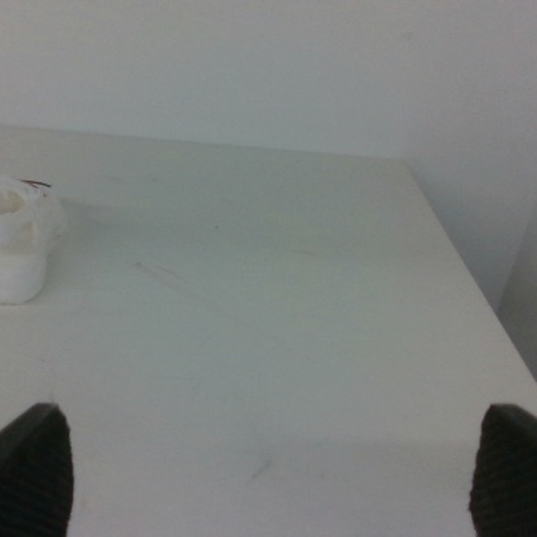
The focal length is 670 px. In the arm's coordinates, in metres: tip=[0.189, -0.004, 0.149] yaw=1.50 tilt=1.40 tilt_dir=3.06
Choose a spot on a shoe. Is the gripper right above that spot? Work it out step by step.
Shoe: pixel (8, 245)
Going straight down, the gripper lands: below the image
Gap right in the image ≈ -0.141 m
Gap up in the image ≈ 0.275 m
Image right, in the arm's axes = (cos(yaw), sin(yaw)) = (cos(1.50), sin(1.50)) = (0.071, 0.997)
Image up, in the arm's axes = (-sin(yaw), cos(yaw)) = (-0.997, 0.071)
Move = gap right · image right + gap up · image up = -0.141 · (0.071, 0.997) + 0.275 · (-0.997, 0.071) = (-0.284, -0.121) m
Target = tip + move = (0.189, -0.004) + (-0.284, -0.121) = (-0.095, -0.125) m
Length of the move = √((-0.284)² + (-0.121)²) = 0.309 m
Lined up (within 0.02 m)? 0.309 ≥ 0.02, so no
